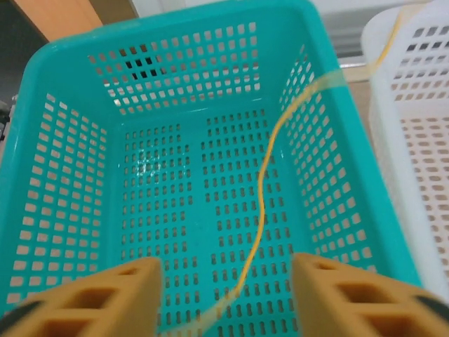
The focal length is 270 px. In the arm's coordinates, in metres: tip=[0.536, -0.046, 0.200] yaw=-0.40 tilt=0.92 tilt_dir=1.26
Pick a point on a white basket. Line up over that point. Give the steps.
White basket: at (409, 109)
Going straight down, the gripper lands at: (242, 288)
Error right in the picture ≈ 0.182 m
Error up in the picture ≈ 0.173 m
Picture right, in the arm's axes = (cos(yaw), sin(yaw)) = (cos(-0.40), sin(-0.40)) = (0.921, -0.389)
Picture up, in the arm's axes = (-sin(yaw), cos(yaw)) = (0.389, 0.921)
Move = error right × picture right + error up × picture up = 0.182 × (0.921, -0.389) + 0.173 × (0.389, 0.921) = (0.235, 0.089) m
Goal = tip + move = (0.536, -0.046) + (0.235, 0.089) = (0.771, 0.043) m
Length of the move = √(0.235² + 0.089²) = 0.251 m
Lined up before the move (within 0.02 m)? 0.251 ≥ 0.02, so no
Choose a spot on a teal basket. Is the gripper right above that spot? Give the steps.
Teal basket: at (145, 117)
Going straight down, the gripper lands at: (242, 288)
Error right in the picture ≈ -0.111 m
Error up in the picture ≈ 0.185 m
Picture right, in the arm's axes = (cos(yaw), sin(yaw)) = (cos(-0.40), sin(-0.40)) = (0.921, -0.389)
Picture up, in the arm's axes = (-sin(yaw), cos(yaw)) = (0.389, 0.921)
Move = error right × picture right + error up × picture up = -0.111 × (0.921, -0.389) + 0.185 × (0.389, 0.921) = (-0.030, 0.214) m
Goal = tip + move = (0.536, -0.046) + (-0.030, 0.214) = (0.506, 0.168) m
Length of the move = √((-0.030)² + 0.214²) = 0.216 m
Lined up (within 0.02 m)? 0.216 ≥ 0.02, so no
